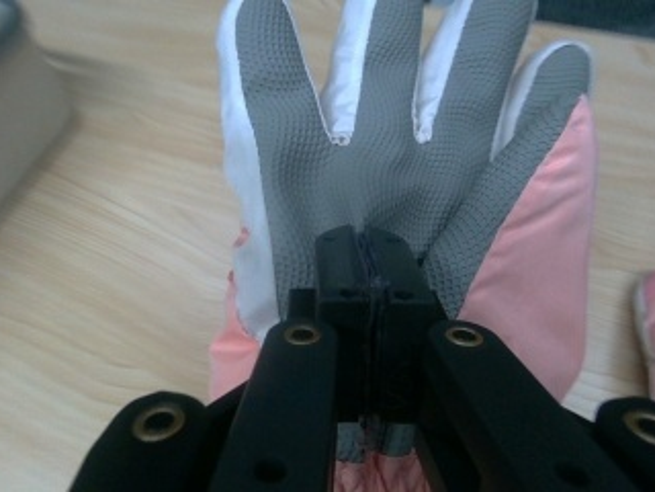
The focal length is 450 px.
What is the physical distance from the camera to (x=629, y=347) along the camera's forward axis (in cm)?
22.2

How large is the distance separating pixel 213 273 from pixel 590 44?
1.038 feet

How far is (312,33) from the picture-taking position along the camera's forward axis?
360 mm

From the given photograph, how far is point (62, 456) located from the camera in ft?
0.691

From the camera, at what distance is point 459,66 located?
5.22 inches

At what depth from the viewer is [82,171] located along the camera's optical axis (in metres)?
0.301

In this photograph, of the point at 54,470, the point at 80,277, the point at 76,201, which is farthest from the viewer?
the point at 76,201

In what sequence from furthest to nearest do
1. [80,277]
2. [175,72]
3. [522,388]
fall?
[175,72] → [80,277] → [522,388]

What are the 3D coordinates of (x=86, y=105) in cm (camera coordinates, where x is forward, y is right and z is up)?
(33.4, -18.5, 10.8)

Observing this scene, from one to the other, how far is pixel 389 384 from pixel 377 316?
1.2cm

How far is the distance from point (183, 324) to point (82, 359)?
2.22 inches

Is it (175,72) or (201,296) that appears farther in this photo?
(175,72)

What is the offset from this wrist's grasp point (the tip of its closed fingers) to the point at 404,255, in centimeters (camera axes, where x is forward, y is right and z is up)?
(-2.0, 1.1, 0.4)

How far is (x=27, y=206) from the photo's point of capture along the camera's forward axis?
0.948 feet

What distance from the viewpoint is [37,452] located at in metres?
0.212

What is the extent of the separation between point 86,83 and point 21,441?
0.871 ft

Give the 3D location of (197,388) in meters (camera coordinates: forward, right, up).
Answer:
(0.223, -0.066, -0.072)

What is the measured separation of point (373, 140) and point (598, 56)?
11.32 inches

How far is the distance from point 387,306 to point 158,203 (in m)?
0.242

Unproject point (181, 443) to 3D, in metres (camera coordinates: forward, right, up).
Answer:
(0.053, -0.018, -0.024)

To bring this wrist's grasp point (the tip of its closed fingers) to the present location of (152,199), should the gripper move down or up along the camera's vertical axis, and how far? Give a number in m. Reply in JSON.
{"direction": "up", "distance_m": 0.036}

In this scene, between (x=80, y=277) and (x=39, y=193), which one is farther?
(x=39, y=193)

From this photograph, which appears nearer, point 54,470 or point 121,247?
point 54,470

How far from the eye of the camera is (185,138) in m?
0.310

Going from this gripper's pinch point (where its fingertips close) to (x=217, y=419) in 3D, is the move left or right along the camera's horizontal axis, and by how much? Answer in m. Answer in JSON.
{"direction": "left", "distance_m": 0.020}

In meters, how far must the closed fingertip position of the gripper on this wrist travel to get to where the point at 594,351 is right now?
0.173

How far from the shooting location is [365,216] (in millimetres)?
118
